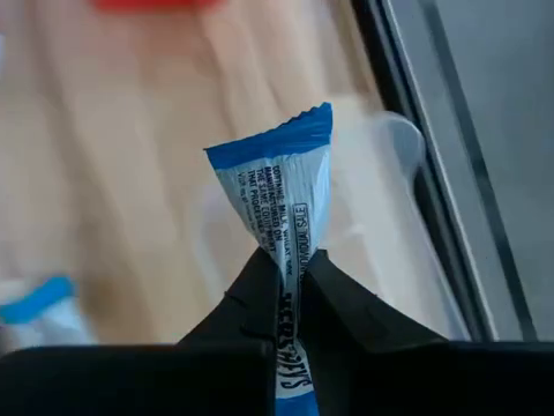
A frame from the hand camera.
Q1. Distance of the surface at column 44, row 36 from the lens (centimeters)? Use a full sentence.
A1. The surface at column 44, row 36 lies at roughly 21.9cm from the camera.

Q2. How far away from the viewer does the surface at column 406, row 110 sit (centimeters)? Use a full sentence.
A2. The surface at column 406, row 110 lies at roughly 29.1cm from the camera.

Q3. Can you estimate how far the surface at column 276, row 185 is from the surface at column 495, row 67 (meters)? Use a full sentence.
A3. The surface at column 495, row 67 and the surface at column 276, row 185 sit about 1.916m from each other.

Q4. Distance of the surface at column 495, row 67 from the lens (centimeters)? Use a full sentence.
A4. The surface at column 495, row 67 lies at roughly 164.3cm from the camera.

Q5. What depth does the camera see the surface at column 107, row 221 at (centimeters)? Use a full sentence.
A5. Seen from the camera, the surface at column 107, row 221 lies at a depth of 21.7cm.

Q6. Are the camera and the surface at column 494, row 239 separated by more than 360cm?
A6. no

